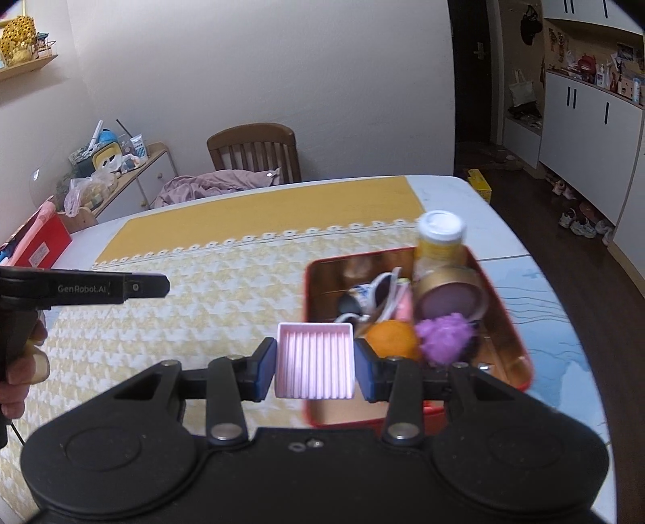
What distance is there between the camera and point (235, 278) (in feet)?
1.388

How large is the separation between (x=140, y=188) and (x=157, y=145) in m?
0.314

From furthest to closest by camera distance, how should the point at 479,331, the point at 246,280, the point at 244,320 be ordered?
1. the point at 246,280
2. the point at 244,320
3. the point at 479,331

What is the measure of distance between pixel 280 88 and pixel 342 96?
0.249 m

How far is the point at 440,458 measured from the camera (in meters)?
0.046

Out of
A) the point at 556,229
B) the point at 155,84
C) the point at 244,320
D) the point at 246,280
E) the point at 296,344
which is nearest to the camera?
the point at 296,344

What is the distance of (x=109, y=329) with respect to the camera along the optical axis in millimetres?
383

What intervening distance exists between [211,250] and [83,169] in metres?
0.893

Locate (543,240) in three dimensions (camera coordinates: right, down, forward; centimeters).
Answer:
(138.8, -21.6, 144.1)

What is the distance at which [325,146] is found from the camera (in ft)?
3.963

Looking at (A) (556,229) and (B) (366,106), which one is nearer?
(B) (366,106)

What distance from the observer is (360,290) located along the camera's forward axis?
1.091 feet

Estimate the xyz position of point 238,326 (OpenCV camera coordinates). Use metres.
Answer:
(-0.094, 0.062, 0.354)

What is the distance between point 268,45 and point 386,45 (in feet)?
1.525

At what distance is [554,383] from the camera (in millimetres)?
224

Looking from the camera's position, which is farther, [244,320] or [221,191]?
[221,191]

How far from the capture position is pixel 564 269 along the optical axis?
1237mm

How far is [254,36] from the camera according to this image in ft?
2.886

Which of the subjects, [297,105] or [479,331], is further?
[297,105]

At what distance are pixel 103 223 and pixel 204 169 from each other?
2.163ft

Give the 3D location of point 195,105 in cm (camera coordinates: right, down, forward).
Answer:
(-51.3, -72.3, 106.0)

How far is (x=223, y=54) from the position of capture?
0.922m

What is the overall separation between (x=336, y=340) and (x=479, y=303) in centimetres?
17.8
